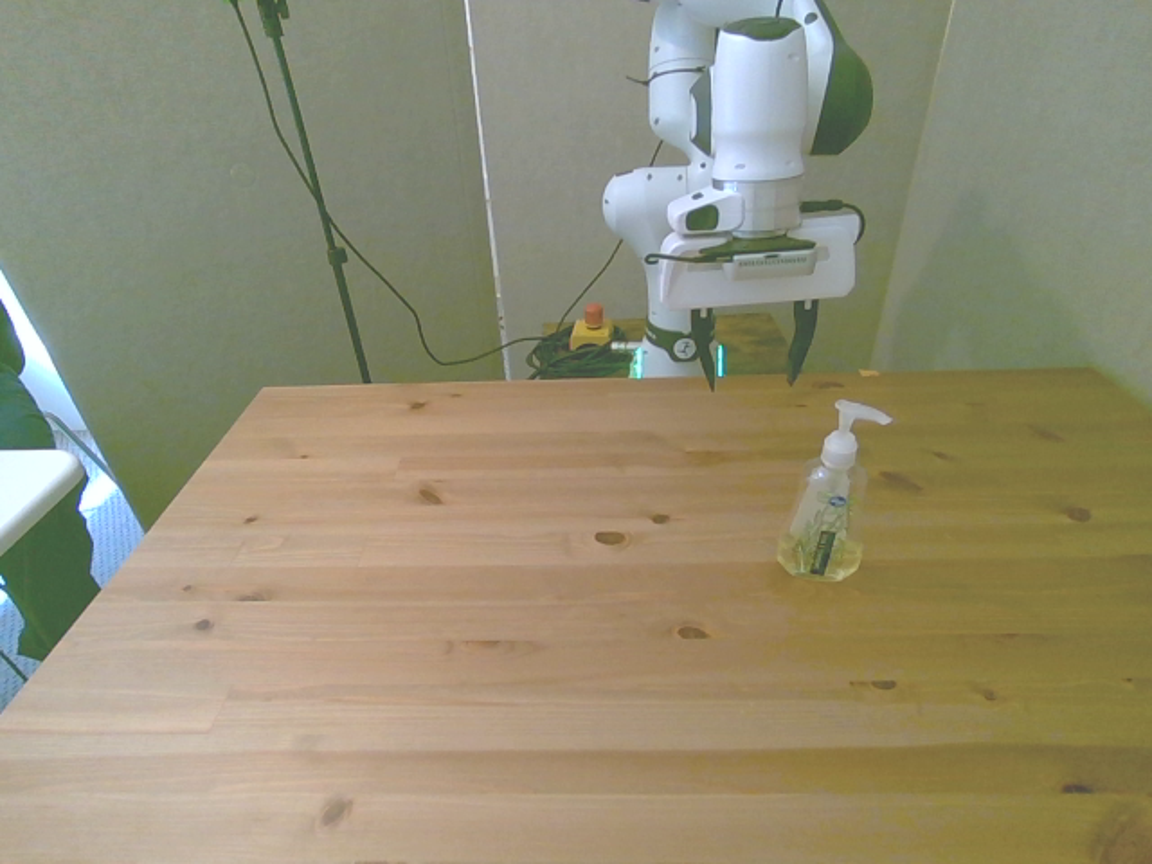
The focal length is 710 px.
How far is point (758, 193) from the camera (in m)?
0.650
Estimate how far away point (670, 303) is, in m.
0.722
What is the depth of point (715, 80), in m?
0.640
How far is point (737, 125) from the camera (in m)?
0.631
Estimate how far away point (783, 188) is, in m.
0.649
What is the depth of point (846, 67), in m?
0.686
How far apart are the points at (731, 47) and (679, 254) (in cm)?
18.1
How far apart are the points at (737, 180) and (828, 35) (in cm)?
22.4
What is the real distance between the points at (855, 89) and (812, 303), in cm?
20.4
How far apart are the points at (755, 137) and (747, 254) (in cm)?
11.3
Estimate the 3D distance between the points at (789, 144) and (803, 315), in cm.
17.5
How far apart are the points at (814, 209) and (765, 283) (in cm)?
8.2
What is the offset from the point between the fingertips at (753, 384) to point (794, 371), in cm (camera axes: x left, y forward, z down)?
-4.0, -1.9, -1.2
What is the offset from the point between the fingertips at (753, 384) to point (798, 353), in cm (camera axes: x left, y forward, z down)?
-4.1, -2.8, -3.1
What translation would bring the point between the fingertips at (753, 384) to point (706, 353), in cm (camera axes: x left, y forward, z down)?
5.7, -2.8, -3.1
